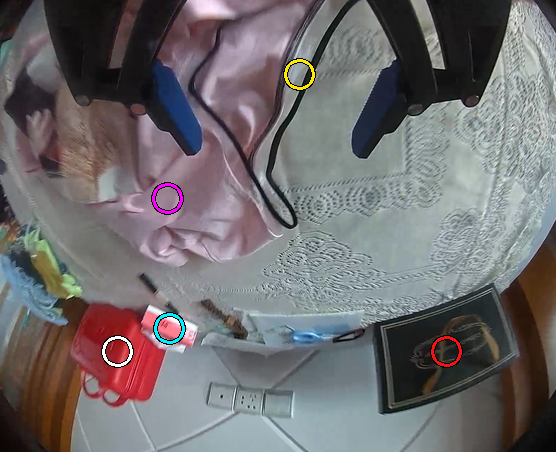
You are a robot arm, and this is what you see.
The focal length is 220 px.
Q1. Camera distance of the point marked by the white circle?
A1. Roughly 32.0 cm.

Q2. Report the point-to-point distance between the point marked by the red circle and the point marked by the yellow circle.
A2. Around 40.8 cm.

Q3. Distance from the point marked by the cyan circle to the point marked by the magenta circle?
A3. I get 29.1 cm.

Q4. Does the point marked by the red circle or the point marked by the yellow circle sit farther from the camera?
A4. It would be the point marked by the red circle.

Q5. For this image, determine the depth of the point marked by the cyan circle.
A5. The point marked by the cyan circle sits about 36.1 cm away.

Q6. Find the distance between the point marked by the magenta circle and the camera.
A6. The point marked by the magenta circle sits about 20.9 cm away.

